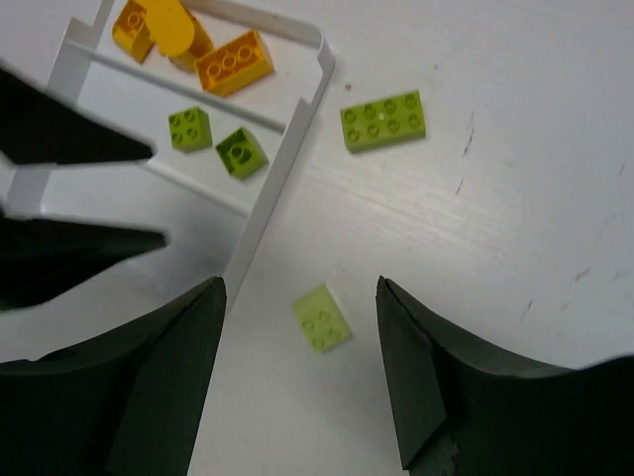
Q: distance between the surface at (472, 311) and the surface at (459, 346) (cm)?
23.3 cm

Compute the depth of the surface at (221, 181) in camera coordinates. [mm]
361 mm

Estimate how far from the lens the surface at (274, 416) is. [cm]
34.0 cm

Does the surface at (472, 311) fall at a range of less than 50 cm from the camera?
Yes

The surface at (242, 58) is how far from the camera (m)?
0.341 m

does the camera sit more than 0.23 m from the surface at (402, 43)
Yes

